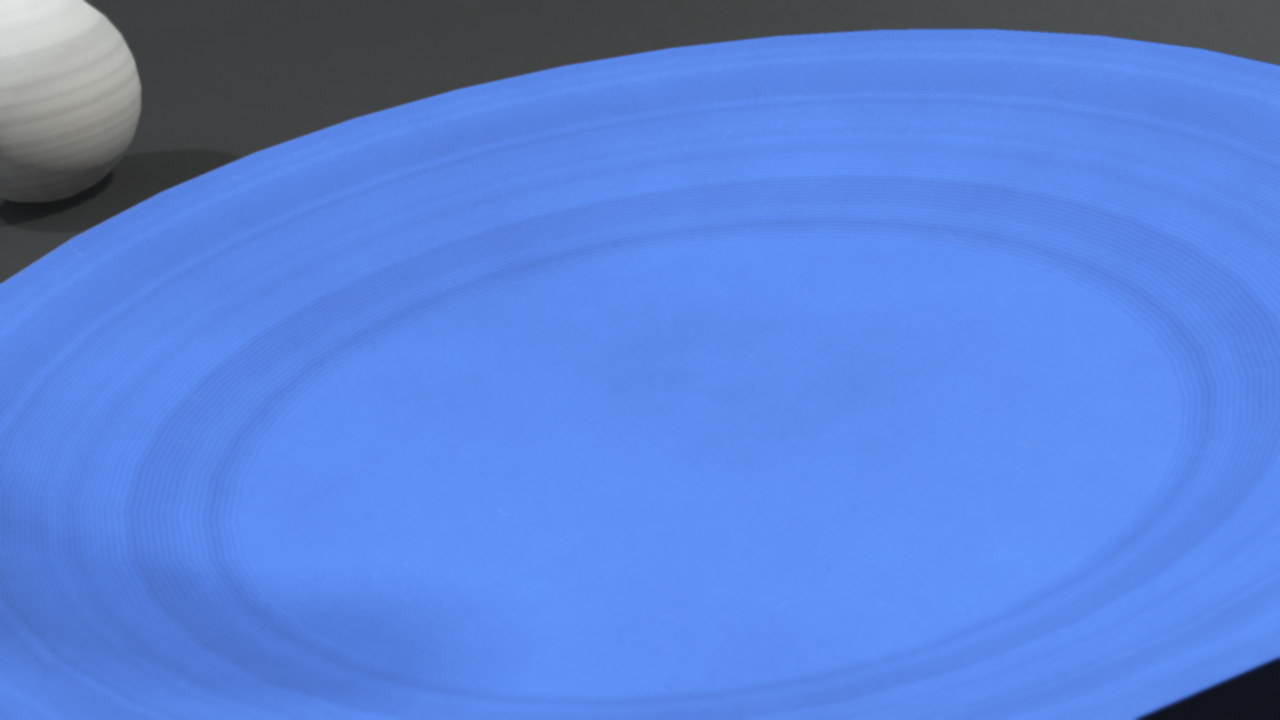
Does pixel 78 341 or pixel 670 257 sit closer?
pixel 78 341

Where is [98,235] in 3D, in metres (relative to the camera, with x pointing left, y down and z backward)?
(0.087, -0.020, -0.349)

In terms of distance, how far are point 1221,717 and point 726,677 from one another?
0.176ft

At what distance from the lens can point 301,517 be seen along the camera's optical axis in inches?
11.54

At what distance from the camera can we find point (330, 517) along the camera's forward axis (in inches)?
11.50

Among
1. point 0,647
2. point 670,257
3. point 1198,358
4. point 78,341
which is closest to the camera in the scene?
point 0,647

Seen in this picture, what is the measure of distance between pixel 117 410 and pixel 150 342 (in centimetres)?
1.9

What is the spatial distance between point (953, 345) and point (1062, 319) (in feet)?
0.06

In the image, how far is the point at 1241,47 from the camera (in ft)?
1.38

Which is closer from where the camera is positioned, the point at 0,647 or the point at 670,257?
the point at 0,647

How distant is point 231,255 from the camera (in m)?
0.35

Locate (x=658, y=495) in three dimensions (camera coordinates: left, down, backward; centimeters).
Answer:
(-0.2, 1.8, -28.4)

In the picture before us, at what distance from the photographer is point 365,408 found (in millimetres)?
321

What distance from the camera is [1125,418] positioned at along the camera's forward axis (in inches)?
11.23

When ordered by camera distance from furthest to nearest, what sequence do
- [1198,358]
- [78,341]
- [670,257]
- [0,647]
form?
[670,257] > [78,341] > [1198,358] > [0,647]

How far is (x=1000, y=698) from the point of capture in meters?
0.21

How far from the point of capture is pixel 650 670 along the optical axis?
0.813 feet

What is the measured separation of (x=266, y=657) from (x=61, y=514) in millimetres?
47

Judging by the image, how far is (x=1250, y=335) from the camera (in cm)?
29.3

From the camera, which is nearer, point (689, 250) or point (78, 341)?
point (78, 341)

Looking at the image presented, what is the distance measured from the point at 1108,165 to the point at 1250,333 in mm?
57

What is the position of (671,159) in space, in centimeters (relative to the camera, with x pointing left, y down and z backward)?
(-0.5, -3.5, -37.5)

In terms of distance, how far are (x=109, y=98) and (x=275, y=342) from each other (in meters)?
0.11
